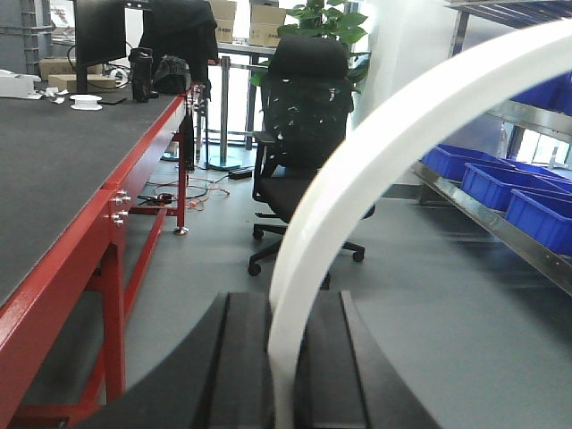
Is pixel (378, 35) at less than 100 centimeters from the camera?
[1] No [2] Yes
1
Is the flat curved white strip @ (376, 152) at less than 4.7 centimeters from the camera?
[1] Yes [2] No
2
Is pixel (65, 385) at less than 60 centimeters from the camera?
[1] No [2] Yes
1
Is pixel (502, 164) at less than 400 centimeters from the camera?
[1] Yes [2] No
1
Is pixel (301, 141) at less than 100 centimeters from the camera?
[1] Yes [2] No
2
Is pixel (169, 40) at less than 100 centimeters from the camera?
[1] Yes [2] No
2
